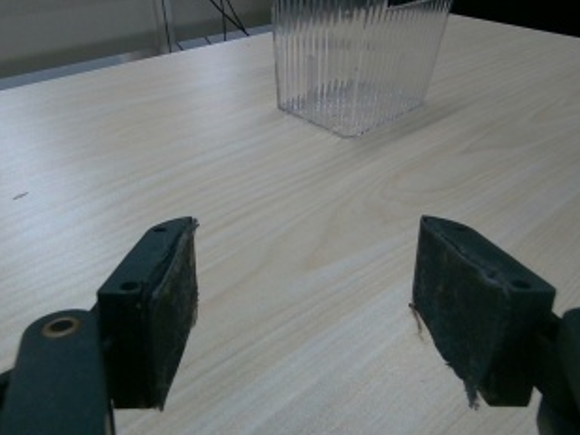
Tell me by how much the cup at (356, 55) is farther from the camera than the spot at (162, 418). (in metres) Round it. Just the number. 0.12
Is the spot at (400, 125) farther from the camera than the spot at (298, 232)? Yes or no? yes
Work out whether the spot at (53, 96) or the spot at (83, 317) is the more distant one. spot at (53, 96)
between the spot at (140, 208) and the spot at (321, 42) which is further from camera spot at (321, 42)
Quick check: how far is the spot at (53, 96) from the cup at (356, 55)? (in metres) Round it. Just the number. 0.28
